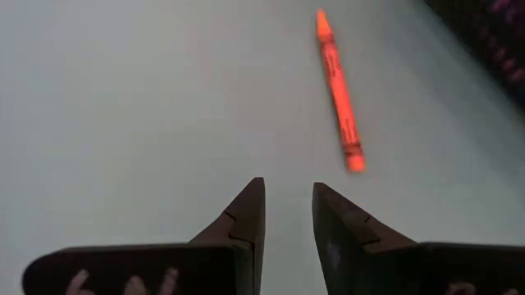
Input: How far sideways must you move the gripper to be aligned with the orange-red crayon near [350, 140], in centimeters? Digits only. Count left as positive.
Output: -3.7
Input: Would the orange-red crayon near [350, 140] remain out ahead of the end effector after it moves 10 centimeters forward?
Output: No
